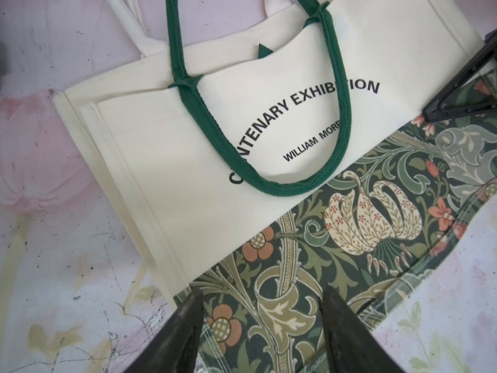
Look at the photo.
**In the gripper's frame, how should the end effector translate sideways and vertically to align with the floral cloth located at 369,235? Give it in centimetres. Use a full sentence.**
Aligning the claw with the floral cloth located at 369,235 in the gripper's own frame takes 12.2 cm right and 7.1 cm down.

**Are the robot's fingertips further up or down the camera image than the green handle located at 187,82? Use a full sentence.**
The robot's fingertips are further down in the camera image.

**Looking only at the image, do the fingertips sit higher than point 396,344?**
Yes.

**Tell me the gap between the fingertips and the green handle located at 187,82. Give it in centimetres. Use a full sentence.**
The green handle located at 187,82 is located 20.5 cm from the end effector's fingertips.

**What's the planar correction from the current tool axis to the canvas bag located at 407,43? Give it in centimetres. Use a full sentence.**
To center the canvas bag located at 407,43 on the tool axis, the gripper moves 20.1 cm right and 11.7 cm up.

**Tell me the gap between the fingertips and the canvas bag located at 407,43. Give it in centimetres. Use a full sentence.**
The canvas bag located at 407,43 is located 36.4 cm from the end effector's fingertips.

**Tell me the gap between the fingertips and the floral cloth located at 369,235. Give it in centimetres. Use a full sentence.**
The floral cloth located at 369,235 is located 18.9 cm from the end effector's fingertips.

